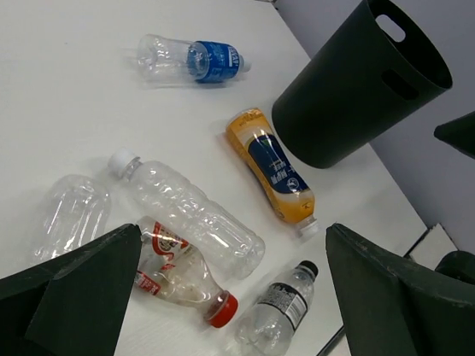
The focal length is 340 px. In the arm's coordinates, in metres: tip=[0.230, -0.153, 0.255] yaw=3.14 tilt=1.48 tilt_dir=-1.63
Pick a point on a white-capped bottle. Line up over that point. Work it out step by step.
White-capped bottle: pixel (167, 195)
Going straight down, the gripper lands at: (107, 323)
Error right in the image ≈ 0.028 m
Error up in the image ≈ 0.132 m
Image right, in the arm's axes = (cos(yaw), sin(yaw)) = (cos(3.14), sin(3.14)) = (-1.000, 0.002)
Image up, in the arm's axes = (-sin(yaw), cos(yaw)) = (-0.002, -1.000)
Move = error right * image right + error up * image up = 0.028 * (-1.000, 0.002) + 0.132 * (-0.002, -1.000) = (-0.028, -0.132) m
Goal = tip + move = (0.230, -0.153) + (-0.028, -0.132) = (0.202, -0.285) m
Distance to move = sqrt((-0.028)^2 + (-0.132)^2) = 0.135 m
Lined up before moving (within 0.02 m)? 0.135 >= 0.02, so no
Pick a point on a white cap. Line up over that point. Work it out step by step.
White cap: pixel (119, 161)
Going straight down, the gripper lands at: (107, 323)
Error right in the image ≈ -0.030 m, ignoring height (the point only appears right of the landing spot because of the viewpoint)
Error up in the image ≈ 0.167 m
Image right, in the arm's axes = (cos(yaw), sin(yaw)) = (cos(3.14), sin(3.14)) = (-1.000, 0.002)
Image up, in the arm's axes = (-sin(yaw), cos(yaw)) = (-0.002, -1.000)
Move = error right * image right + error up * image up = -0.030 * (-1.000, 0.002) + 0.167 * (-0.002, -1.000) = (0.030, -0.167) m
Goal = tip + move = (0.230, -0.153) + (0.030, -0.167) = (0.260, -0.320) m
Distance to move = sqrt(0.030^2 + (-0.167)^2) = 0.170 m
Lined up before moving (within 0.02 m)? 0.170 >= 0.02, so no
